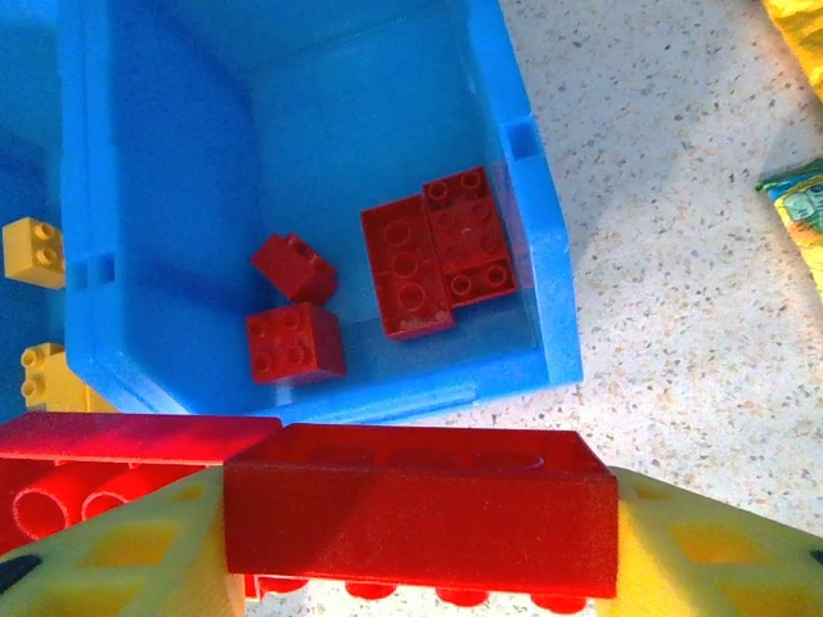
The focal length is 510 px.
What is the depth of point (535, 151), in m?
0.145
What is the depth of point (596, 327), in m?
0.235
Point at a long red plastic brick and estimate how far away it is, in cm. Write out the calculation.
Position in the image: (453, 510)
Endpoints: (225, 509), (616, 520)
Size in the image = √((616 - 225)² + (520 - 509)²) = 391 px
Real size ≈ 5.7 cm
Depth = focal length · real size / size in the image = 510 · 5.7 / 391 = 7.4 cm
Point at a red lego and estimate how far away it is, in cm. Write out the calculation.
Position in the image: (296, 343)
Endpoints: (250, 350), (340, 338)
Size in the image = √((340 - 250)² + (350 - 338)²) = 91 px
Real size ≈ 4.3 cm
Depth = focal length · real size / size in the image = 510 · 4.3 / 91 = 24.1 cm
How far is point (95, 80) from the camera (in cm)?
18.5
